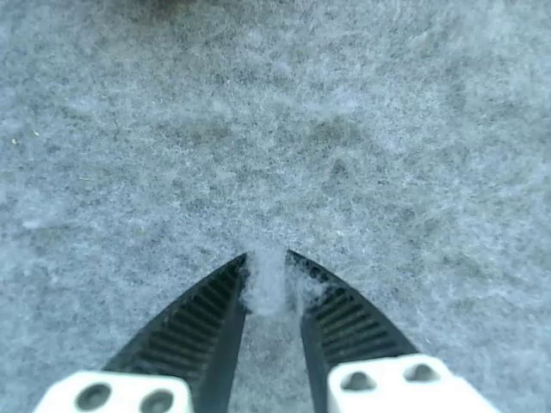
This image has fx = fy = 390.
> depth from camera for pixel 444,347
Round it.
0.13 meters
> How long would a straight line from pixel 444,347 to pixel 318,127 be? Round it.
0.09 meters
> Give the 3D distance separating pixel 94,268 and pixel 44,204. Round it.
0.03 meters
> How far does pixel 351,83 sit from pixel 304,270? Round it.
0.07 meters
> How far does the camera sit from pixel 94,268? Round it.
0.14 meters
